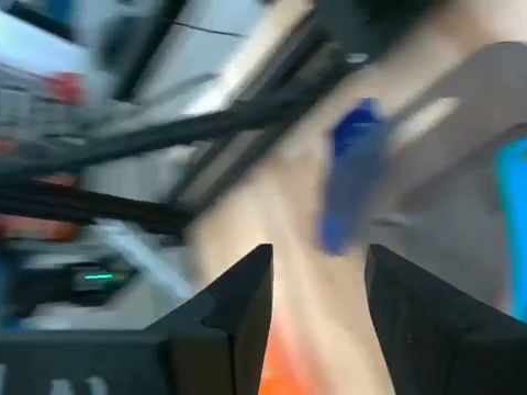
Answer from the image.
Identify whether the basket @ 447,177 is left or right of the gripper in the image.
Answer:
right
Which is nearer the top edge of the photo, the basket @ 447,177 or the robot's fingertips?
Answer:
the basket @ 447,177
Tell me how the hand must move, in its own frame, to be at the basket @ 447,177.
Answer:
right by 4.1 inches; down by 0.8 inches; forward by 5.8 inches
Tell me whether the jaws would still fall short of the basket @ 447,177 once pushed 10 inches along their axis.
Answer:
nope
